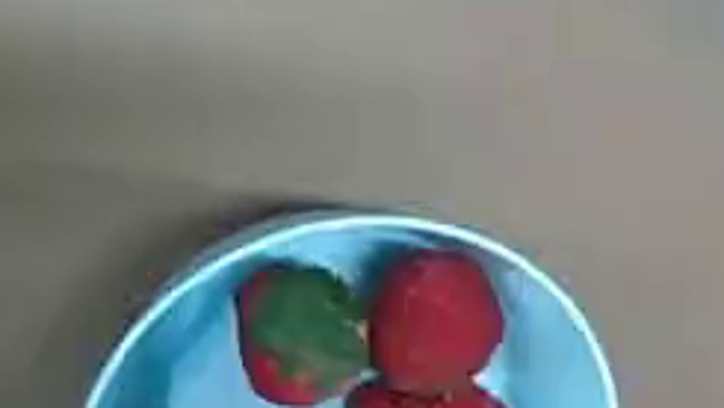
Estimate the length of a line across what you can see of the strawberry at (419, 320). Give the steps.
True size ≈ 2.9 cm
Edge pixels: (370, 320), (503, 320)
Size in pixels = 503 − 370 = 133 px
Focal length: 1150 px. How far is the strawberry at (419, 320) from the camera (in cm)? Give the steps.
Depth = focal length × true size ÷ size in pixels = 1150 × 2.9 ÷ 133 = 25.1 cm
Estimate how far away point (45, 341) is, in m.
0.26
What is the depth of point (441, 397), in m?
0.26
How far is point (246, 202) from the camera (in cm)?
26.4
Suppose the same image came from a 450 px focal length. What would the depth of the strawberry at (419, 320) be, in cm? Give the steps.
Depth = focal length × true size ÷ size in pixels = 450 × 2.9 ÷ 133 = 9.8 cm
